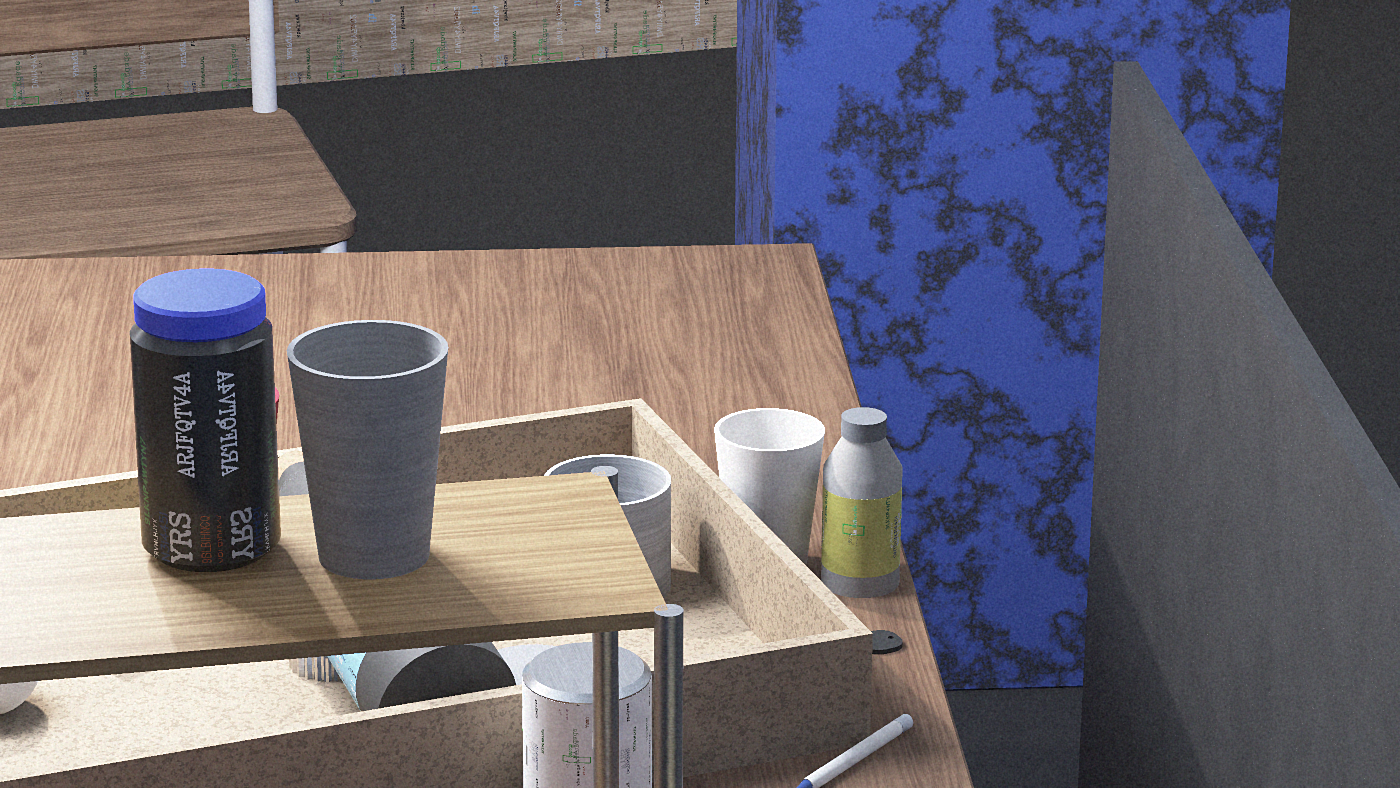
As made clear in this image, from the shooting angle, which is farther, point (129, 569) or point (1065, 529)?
point (1065, 529)

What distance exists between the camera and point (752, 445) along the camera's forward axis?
2.500m

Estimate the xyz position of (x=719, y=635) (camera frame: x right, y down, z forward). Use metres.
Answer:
(0.013, 0.157, 2.401)

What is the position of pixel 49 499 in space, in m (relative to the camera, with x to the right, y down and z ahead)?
(-0.428, 0.069, 2.436)

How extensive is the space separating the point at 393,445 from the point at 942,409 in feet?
6.949

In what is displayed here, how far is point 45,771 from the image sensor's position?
2.072 meters

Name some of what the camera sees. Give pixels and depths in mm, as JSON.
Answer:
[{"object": "cup", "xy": [774, 468], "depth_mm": 2436}]

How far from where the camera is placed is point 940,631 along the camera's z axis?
3.888 metres

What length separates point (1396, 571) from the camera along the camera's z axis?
2.193 meters

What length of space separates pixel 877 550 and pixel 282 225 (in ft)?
5.186

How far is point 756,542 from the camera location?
7.800ft

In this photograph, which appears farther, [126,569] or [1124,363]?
[1124,363]

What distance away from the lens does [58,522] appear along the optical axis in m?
1.800

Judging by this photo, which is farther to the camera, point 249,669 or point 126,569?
point 249,669

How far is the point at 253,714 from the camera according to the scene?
229.4 centimetres

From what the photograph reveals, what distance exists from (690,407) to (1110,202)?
1.689ft

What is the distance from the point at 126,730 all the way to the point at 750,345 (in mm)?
765

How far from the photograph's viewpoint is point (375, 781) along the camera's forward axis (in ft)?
7.053
